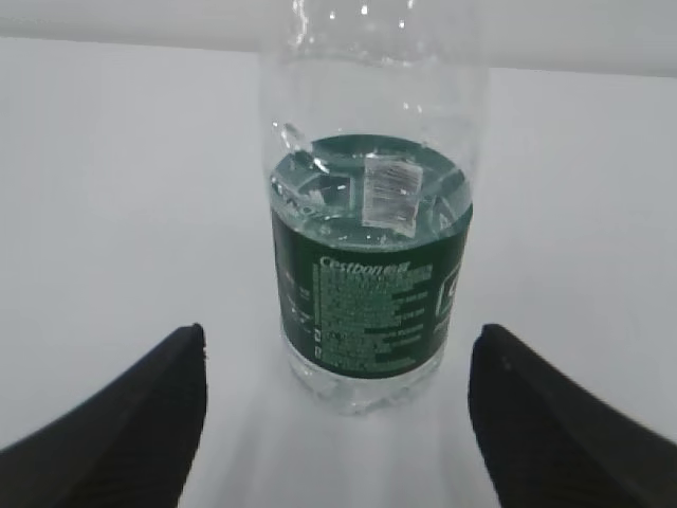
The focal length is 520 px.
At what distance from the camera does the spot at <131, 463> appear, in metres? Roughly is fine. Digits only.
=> 0.08
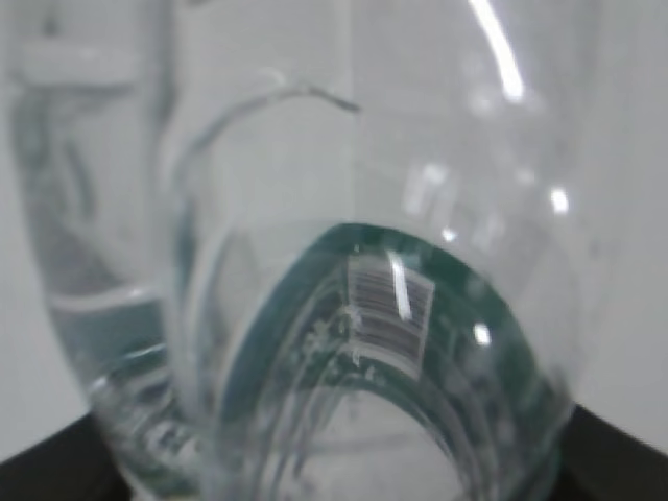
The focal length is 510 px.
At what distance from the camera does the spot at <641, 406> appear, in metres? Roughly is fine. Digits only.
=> 0.23
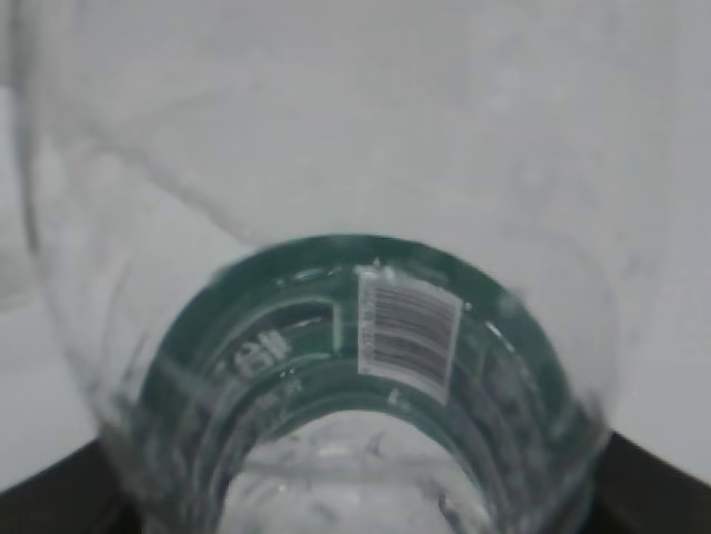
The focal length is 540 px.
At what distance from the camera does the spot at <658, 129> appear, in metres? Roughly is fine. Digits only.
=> 0.34
